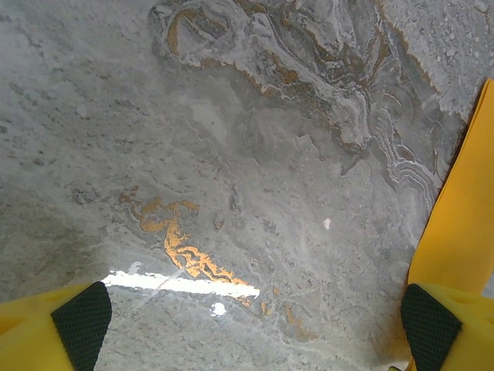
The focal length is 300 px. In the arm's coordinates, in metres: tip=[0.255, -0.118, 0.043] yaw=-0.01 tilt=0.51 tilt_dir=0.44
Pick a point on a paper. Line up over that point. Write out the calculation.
Paper: at (464, 192)
Going straight down, the gripper lands at: (217, 256)
Error right in the picture ≈ 0.163 m
Error up in the picture ≈ 0.009 m
Picture right, in the arm's axes = (cos(yaw), sin(yaw)) = (cos(-0.01), sin(-0.01)) = (1.000, -0.010)
Picture up, in the arm's axes = (-sin(yaw), cos(yaw)) = (0.010, 1.000)
Move = error right × picture right + error up × picture up = 0.163 × (1.000, -0.010) + 0.009 × (0.010, 1.000) = (0.163, 0.007) m
Target = tip + move = (0.255, -0.118) + (0.163, 0.007) = (0.418, -0.111) m
Distance to move = √(0.163² + 0.007²) = 0.163 m
Lined up before the move (within 0.02 m)? 0.163 ≥ 0.02, so no
